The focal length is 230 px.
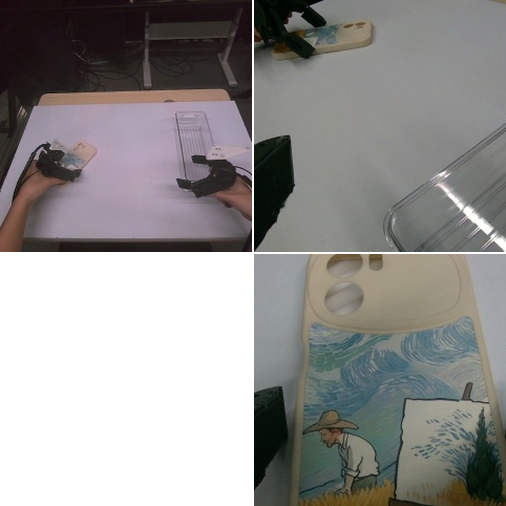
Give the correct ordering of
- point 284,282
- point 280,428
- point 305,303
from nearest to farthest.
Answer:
1. point 280,428
2. point 305,303
3. point 284,282

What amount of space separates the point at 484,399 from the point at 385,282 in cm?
7.1

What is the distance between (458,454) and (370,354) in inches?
2.07

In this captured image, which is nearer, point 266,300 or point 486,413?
point 486,413

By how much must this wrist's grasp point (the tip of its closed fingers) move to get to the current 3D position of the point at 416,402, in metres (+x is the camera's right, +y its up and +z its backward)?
(0.007, -0.001, 0.023)

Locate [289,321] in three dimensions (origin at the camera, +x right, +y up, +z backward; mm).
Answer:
(-49, 31, -121)

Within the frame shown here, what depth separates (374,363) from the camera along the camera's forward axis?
0.315 ft

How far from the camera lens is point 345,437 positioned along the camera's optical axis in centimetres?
8.7

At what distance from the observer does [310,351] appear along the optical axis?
0.10 metres

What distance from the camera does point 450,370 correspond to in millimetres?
95

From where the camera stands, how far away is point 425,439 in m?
0.09

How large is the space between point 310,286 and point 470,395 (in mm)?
91

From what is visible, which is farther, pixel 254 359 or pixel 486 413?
pixel 254 359

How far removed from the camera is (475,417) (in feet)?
0.29

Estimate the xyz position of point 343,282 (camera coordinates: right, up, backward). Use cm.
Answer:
(-1.8, 4.9, -11.4)

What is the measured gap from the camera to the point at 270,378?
0.11m

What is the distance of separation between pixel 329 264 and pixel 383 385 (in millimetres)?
78

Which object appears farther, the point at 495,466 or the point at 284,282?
the point at 284,282

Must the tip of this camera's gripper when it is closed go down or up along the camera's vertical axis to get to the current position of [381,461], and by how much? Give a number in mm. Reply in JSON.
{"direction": "down", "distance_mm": 22}

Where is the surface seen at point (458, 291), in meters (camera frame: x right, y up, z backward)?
(0.038, 0.043, -0.111)

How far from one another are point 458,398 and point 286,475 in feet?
0.26

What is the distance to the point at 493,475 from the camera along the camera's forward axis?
0.271 feet

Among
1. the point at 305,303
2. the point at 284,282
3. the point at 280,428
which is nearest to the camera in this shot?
the point at 280,428

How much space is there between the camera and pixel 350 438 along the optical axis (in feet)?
0.28

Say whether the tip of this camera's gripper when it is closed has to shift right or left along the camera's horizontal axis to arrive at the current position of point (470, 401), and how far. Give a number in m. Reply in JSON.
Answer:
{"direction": "right", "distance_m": 0.029}

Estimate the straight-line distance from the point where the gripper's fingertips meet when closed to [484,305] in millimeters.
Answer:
69

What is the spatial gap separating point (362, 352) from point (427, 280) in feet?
0.17
